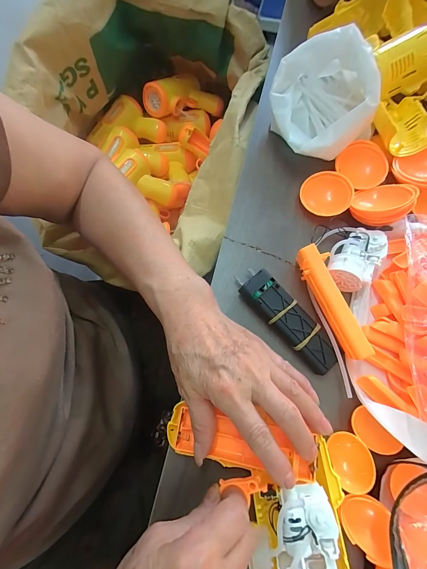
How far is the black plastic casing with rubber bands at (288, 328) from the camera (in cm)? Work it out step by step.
Edge pixels: (248, 279), (333, 366)
Physical span ≈ 11.7 cm
Span in pixels = sqrt((333 - 248)^2 + (366 - 279)^2) = 122 px
Focal length ≈ 260 px
Depth = focal length * physical span / span in pixels = 260 * 11.7 / 122 = 24.9 cm
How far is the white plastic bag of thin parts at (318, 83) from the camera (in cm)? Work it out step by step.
Edge pixels: (326, 31), (326, 161)
Physical span ≈ 14.7 cm
Span in pixels = 161 - 31 = 130 px
Depth = focal length * physical span / span in pixels = 260 * 14.7 / 130 = 29.4 cm
